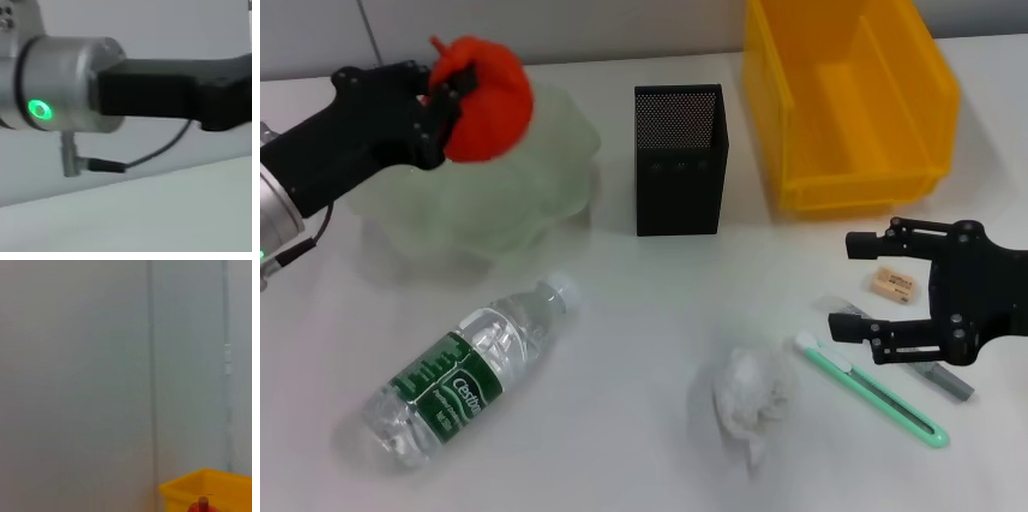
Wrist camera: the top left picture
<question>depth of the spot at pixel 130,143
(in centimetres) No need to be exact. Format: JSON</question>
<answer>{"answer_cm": 96}</answer>
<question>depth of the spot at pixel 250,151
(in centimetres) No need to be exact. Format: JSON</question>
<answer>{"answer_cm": 101}</answer>
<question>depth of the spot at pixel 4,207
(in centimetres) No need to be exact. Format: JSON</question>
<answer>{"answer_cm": 91}</answer>
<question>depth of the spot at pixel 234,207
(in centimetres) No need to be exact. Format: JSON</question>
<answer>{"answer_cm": 82}</answer>
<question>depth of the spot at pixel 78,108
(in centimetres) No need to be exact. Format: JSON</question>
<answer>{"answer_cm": 45}</answer>
